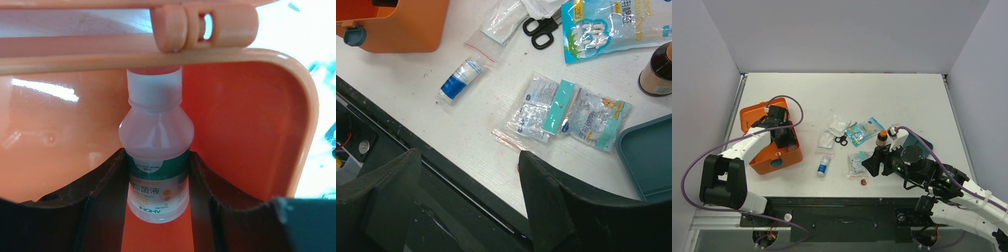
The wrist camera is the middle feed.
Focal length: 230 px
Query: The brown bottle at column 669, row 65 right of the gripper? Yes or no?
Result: Yes
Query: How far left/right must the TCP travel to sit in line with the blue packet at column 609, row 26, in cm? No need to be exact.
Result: Right by 19 cm
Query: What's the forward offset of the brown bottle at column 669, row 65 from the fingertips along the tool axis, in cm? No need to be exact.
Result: 11 cm
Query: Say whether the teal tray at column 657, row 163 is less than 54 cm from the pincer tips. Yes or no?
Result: Yes
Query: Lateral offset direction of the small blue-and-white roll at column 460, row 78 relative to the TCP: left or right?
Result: Left
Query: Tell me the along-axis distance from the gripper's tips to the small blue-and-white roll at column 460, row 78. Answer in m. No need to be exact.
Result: 0.23 m
